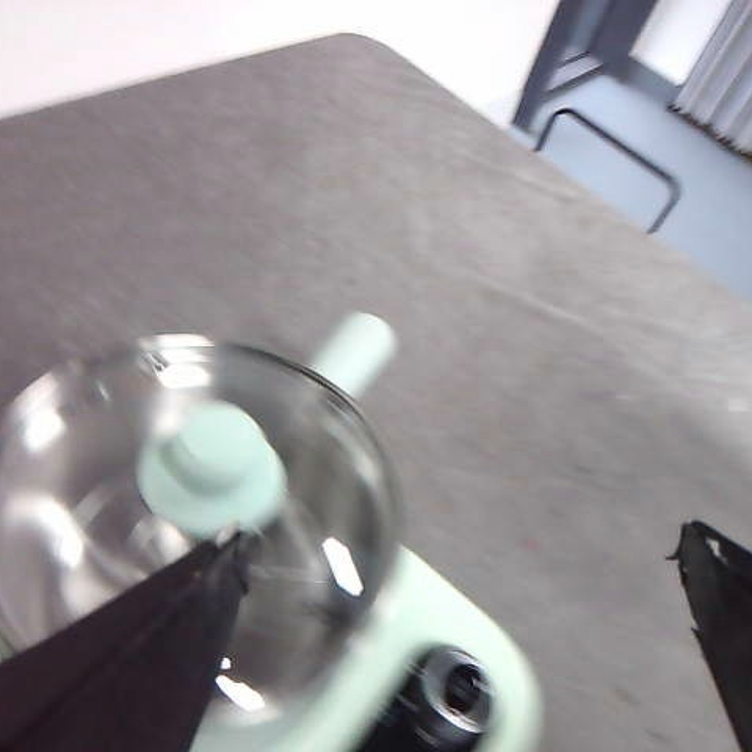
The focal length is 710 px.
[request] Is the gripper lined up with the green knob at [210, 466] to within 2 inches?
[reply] No.
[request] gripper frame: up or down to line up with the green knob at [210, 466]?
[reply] Down.
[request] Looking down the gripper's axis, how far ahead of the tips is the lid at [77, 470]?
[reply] ~0.142 meters.
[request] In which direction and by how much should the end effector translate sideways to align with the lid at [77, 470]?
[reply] 0.151 meters left.
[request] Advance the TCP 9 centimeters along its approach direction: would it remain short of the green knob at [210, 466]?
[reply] Yes.
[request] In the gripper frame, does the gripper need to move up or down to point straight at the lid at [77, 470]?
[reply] Down.
